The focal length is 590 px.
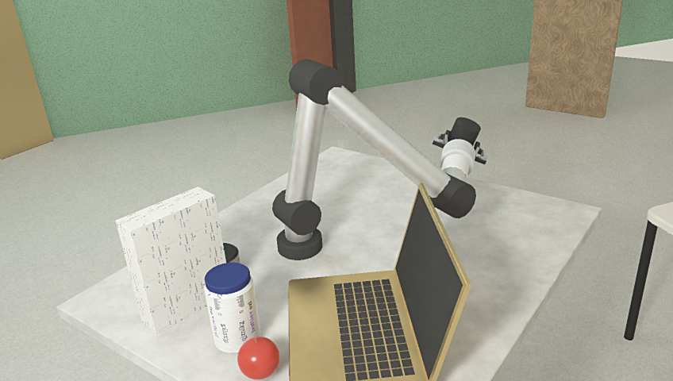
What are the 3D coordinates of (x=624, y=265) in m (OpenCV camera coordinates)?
(1.088, 0.284, 2.244)

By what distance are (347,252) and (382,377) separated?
0.393 m

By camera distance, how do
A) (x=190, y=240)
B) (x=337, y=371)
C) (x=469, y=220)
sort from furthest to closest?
(x=469, y=220)
(x=190, y=240)
(x=337, y=371)

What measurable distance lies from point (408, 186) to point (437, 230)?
59.3 centimetres

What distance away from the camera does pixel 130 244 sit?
1.018m

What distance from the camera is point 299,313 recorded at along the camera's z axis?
3.632ft

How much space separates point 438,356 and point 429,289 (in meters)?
0.121

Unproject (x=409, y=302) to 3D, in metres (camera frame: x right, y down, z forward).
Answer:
(0.132, 0.203, 1.082)

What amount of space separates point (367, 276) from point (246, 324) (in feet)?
0.949

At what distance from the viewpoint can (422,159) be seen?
3.999 feet

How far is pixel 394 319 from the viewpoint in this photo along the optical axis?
1.074m

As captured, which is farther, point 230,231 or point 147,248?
point 230,231

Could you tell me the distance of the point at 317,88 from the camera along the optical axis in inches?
45.41

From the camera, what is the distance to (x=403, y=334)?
1.036 meters

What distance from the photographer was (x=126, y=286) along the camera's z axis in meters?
1.236

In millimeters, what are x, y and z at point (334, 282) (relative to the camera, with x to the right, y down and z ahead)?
(-4, 185, 1186)

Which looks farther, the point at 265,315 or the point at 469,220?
the point at 469,220

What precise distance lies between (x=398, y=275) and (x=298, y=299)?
0.668ft

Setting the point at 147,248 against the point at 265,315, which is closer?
the point at 147,248

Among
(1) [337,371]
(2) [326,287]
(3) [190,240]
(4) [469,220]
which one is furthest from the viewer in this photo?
(4) [469,220]

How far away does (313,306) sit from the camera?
1122 mm

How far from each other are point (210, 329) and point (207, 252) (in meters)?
0.143

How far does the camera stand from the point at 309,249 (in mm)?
1278
